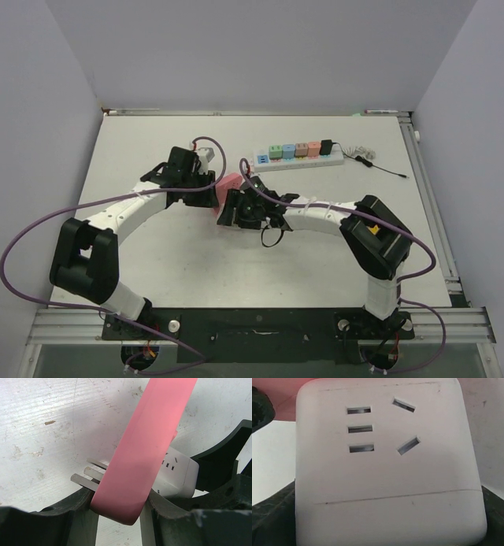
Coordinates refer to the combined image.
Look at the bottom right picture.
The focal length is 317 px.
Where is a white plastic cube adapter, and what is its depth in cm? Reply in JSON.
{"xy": [388, 462], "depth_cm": 9.3}
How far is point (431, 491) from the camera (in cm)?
9.1
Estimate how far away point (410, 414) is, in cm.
10.0
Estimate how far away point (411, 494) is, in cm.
9.0
